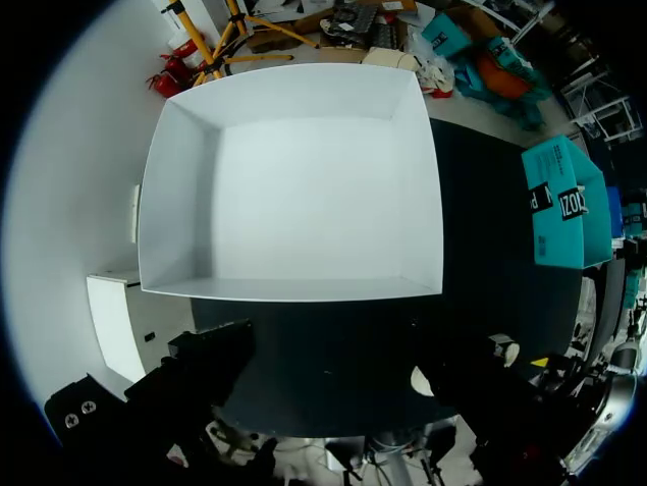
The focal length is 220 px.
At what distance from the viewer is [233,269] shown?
347 mm

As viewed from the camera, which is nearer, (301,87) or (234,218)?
(301,87)

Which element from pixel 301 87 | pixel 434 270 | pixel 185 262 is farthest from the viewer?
pixel 185 262

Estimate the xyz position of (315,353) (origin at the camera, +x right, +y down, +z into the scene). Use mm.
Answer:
(-15, 192, 341)

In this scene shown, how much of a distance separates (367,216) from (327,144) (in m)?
0.14

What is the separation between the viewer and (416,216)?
0.881 feet

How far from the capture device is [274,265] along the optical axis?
34.5 centimetres

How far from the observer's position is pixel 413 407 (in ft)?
1.10

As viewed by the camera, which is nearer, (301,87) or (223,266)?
(301,87)

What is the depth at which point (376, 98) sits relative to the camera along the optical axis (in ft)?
0.92

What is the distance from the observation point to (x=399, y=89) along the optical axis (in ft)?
0.81

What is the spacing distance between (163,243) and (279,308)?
22.0cm

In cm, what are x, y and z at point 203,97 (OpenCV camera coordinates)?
(-19.2, -23.2, 24.4)

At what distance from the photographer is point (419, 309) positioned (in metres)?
0.34

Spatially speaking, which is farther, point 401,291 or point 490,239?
point 490,239

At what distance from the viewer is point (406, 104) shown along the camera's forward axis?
0.26 metres

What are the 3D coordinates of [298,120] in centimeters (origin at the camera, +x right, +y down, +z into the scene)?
(-4.8, -22.4, 34.8)

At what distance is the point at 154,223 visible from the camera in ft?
0.80

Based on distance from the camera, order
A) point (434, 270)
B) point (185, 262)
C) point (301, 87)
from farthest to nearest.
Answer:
point (185, 262), point (301, 87), point (434, 270)

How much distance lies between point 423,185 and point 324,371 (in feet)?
1.12

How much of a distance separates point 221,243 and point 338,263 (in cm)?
20.6

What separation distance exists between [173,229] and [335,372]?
0.37 metres
